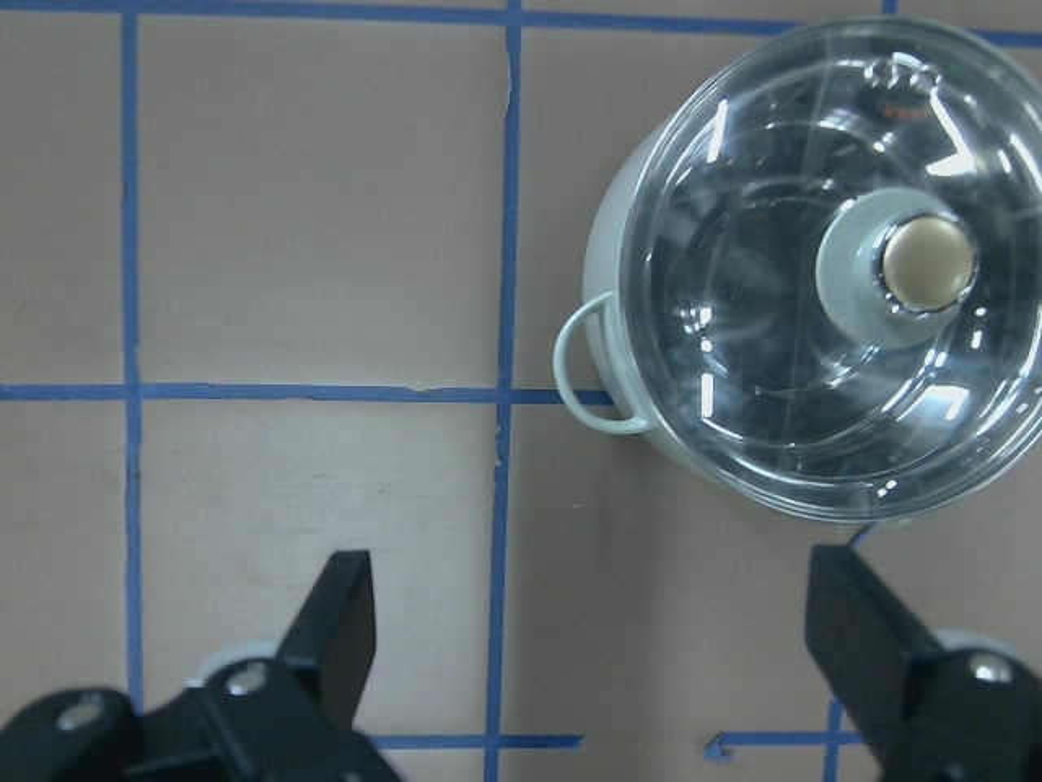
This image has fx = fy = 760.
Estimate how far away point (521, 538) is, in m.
0.505
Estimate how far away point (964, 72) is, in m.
0.362
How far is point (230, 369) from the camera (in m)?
0.486
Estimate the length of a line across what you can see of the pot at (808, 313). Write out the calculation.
Actual span ≈ 23.0 cm
Opposite edges: (797, 31), (797, 515)
Apparent span = 515 − 31 = 484 px
